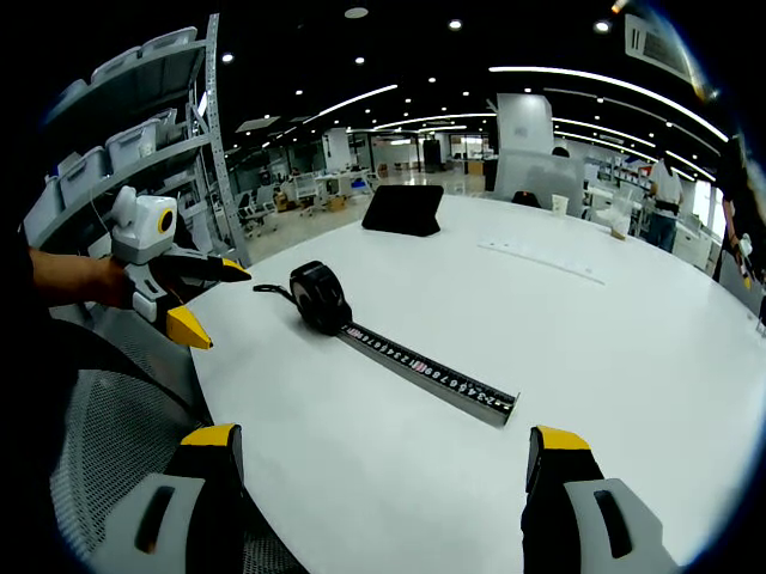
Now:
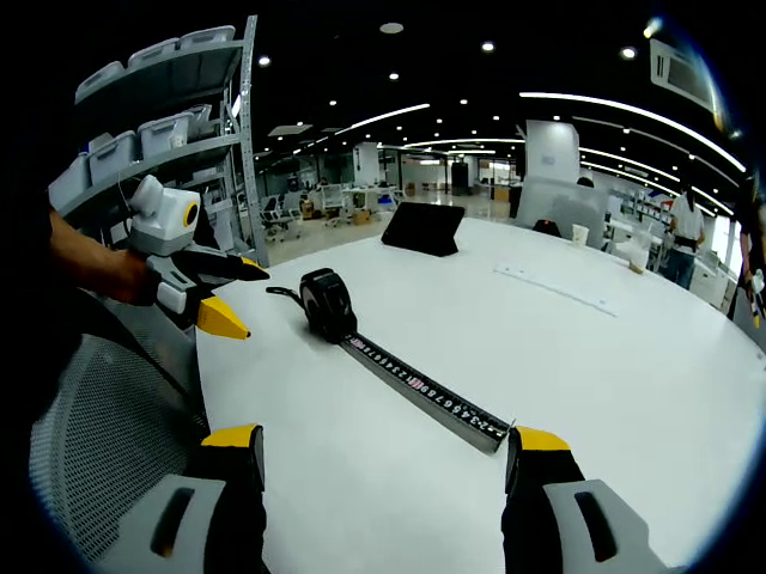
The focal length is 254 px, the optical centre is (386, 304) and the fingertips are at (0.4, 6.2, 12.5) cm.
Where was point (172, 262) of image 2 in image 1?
[149, 269]
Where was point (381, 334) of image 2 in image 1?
[375, 321]
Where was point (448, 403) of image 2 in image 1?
[453, 383]
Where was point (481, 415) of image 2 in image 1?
[487, 391]
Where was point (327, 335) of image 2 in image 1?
[322, 328]
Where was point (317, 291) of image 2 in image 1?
[309, 285]
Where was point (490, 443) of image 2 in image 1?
[498, 416]
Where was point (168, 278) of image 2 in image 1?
[141, 287]
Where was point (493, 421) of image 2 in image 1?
[499, 395]
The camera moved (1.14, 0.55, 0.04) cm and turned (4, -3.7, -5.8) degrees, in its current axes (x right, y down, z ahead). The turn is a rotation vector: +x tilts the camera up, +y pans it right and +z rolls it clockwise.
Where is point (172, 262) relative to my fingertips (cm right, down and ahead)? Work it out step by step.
In image 1: (149, 269)
Lens distortion: too large to triangulate
Depth by eye ≈ 18.5 cm
Right of the camera ≈ -21.4 cm
Down from the camera ≈ -4.2 cm
From the fingertips = (right, down, depth) - fingertips = (-21.4, -4.2, 18.5) - (0.4, 6.2, 12.5) = (-21.8, -10.4, 6.0) cm
Between the fingers? no
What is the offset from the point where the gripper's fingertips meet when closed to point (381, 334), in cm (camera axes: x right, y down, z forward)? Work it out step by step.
In image 1: (375, 321)
Lens distortion: small
With the camera's turn undone = (375, 321) rotated by (-4, 3.7, 5.8) degrees = (389, 338)
Shift in x = 389 - 381 = 8 px, too small to triangulate
Depth by eye ≈ 33.6 cm
Right of the camera = (x - centre x) * depth / focal length = (381 - 386) * 33.6 / 254 = -0.7 cm
Down from the camera = (y - centre y) * depth / focal length = (334 - 304) * 33.6 / 254 = 4.0 cm
From the fingertips = (right, down, depth) - fingertips = (-0.7, 4.0, 33.6) - (0.4, 6.2, 12.5) = (-1.1, -2.2, 21.1) cm
Between the fingers? no
